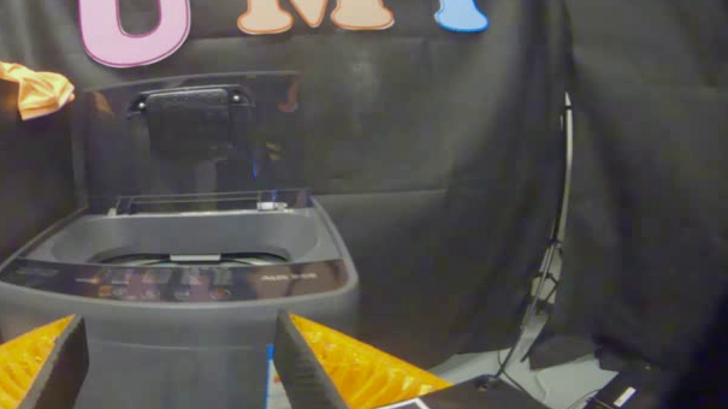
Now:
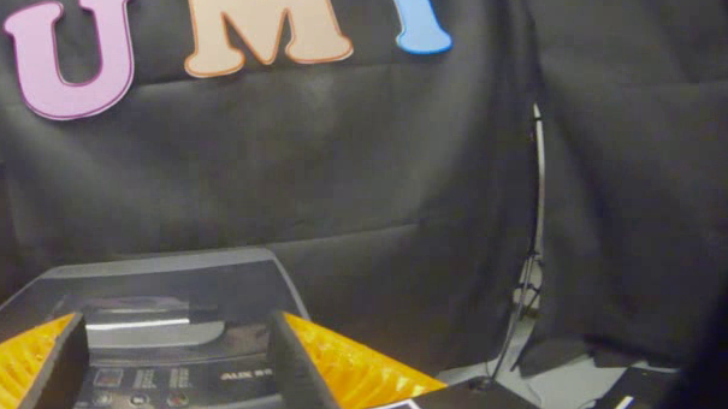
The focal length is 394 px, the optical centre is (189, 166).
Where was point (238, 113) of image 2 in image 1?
[284, 70]
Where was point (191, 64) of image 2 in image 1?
[244, 22]
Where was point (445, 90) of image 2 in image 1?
[479, 67]
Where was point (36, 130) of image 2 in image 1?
[95, 75]
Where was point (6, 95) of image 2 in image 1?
[68, 44]
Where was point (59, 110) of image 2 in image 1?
[118, 58]
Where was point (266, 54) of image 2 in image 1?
[313, 18]
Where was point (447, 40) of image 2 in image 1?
[483, 21]
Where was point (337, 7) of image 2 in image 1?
out of view
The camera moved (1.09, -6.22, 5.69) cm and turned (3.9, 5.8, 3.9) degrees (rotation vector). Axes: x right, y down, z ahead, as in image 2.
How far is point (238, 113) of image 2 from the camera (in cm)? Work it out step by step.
In image 1: (284, 70)
Lens distortion: too large to triangulate
Estimated depth ≈ 70.6 cm
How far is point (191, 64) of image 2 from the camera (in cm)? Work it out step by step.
In image 1: (244, 22)
Lens distortion: too large to triangulate
Estimated depth ≈ 68.8 cm
